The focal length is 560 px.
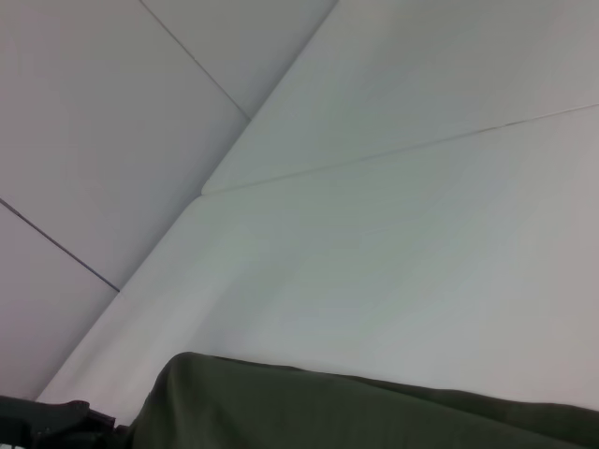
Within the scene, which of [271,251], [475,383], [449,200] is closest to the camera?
[475,383]

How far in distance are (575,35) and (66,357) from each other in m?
0.773

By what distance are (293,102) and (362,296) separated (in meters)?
0.541

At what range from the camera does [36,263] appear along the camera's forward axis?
825mm

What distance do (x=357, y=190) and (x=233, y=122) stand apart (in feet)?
1.629

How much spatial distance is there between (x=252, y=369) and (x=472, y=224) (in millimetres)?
208

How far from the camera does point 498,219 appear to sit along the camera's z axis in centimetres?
40.7

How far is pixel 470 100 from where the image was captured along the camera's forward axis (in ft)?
1.801

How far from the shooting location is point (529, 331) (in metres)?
0.324

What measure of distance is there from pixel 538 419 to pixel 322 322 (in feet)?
0.678

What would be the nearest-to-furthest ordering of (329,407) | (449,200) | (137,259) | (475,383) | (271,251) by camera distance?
(475,383)
(329,407)
(449,200)
(271,251)
(137,259)

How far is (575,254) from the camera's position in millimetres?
340

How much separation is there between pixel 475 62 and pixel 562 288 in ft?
1.108

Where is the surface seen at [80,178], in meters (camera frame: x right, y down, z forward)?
(-0.338, -0.074, 0.862)

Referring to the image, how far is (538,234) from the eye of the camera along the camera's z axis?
37.1 centimetres

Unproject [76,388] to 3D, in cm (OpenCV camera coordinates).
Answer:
(-29.1, 20.6, 72.9)

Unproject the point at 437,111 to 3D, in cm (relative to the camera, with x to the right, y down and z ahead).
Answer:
(13.5, -11.7, 57.8)

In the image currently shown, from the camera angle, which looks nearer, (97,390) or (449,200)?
(449,200)

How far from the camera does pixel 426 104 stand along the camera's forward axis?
1.993 feet

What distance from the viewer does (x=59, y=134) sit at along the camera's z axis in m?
0.843

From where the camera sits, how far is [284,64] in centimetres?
107.8

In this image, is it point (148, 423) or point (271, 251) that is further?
point (271, 251)

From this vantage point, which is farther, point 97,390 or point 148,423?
point 97,390
